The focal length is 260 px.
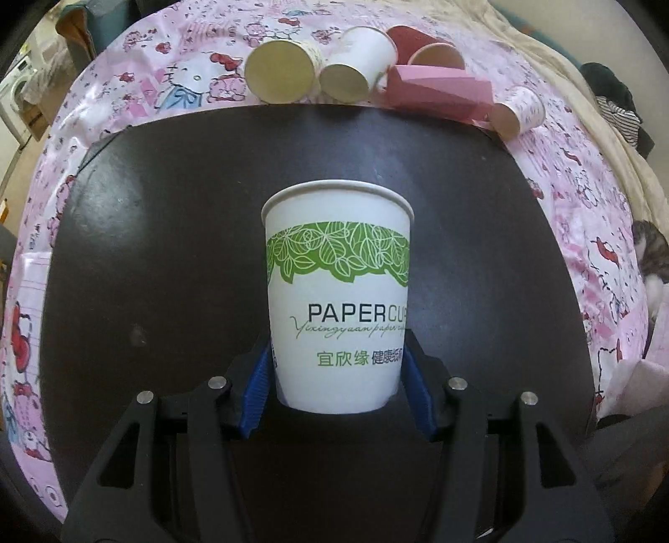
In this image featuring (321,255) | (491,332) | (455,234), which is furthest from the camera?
(455,234)

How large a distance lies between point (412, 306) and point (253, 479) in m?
0.143

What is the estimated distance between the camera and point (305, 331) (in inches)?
3.46

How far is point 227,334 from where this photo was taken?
0.129 m

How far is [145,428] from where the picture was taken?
4.9cm

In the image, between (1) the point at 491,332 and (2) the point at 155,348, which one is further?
(1) the point at 491,332

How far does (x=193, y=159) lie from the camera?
0.166 meters

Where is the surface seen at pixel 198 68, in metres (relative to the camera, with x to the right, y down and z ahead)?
(-0.164, -0.238, 0.204)

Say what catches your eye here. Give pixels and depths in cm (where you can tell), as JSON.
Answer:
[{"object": "pink cartoon-print bedsheet", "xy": [138, 87]}, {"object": "dark brown tabletop", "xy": [167, 233], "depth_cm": 14.2}]

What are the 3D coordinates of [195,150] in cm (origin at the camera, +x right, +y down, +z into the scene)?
(-11.3, -9.4, 16.9)

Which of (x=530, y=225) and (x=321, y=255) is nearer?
(x=321, y=255)

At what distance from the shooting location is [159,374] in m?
0.112

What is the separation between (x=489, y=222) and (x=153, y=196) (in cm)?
27.4

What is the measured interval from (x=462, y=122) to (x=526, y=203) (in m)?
0.126

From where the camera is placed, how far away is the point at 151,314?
0.402 feet

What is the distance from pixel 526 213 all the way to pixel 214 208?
290 mm

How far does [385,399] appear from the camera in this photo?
91 millimetres

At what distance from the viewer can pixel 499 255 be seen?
185 millimetres
